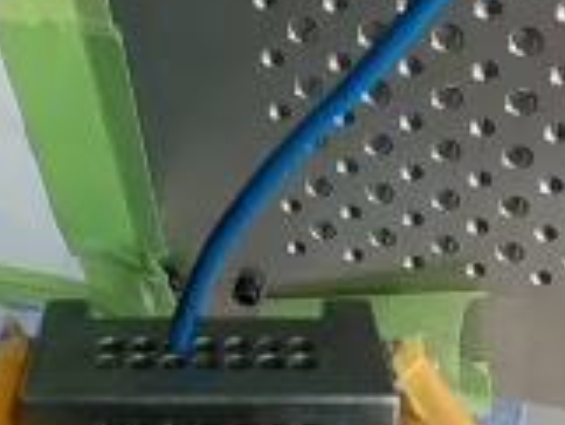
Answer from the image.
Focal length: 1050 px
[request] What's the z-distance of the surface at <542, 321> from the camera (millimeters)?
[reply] The depth is 365 mm.
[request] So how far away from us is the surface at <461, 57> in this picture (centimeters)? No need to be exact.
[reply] Close to 30 cm.
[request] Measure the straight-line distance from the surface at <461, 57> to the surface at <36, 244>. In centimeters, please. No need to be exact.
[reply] About 19 cm.
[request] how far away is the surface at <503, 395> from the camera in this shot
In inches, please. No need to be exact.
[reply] Maybe 16 in.
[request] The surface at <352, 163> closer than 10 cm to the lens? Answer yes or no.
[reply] No
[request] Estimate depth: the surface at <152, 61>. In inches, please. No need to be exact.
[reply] It's 13 in away.
